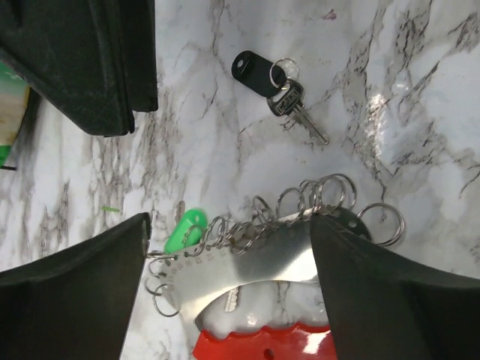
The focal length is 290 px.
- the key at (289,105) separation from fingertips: 8.6 centimetres.
